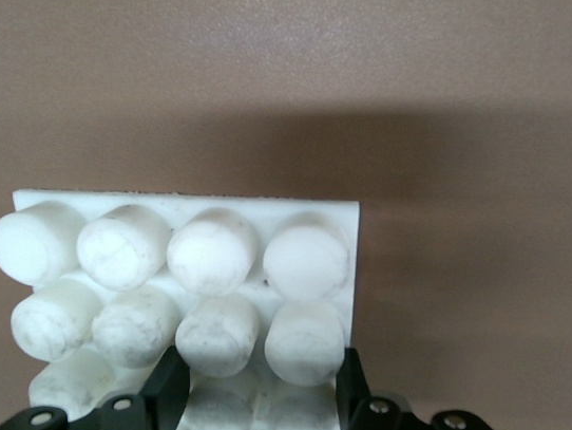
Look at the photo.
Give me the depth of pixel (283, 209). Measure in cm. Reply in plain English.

The camera sees pixel (283, 209) at a depth of 14.0cm.

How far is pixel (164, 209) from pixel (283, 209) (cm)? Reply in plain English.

A string stretched from pixel (164, 209) to pixel (283, 209) would measure 4.4cm.

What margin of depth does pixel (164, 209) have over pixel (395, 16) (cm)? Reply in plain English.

Along the optical axis, pixel (164, 209) lies beyond pixel (395, 16) by 2.6cm.

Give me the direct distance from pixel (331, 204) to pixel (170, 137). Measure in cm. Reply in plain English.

Pixel (331, 204) and pixel (170, 137) are 6.1cm apart.

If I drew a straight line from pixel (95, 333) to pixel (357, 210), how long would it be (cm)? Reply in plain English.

In the real scene, pixel (95, 333) and pixel (357, 210) are separated by 10.4cm, point to point.

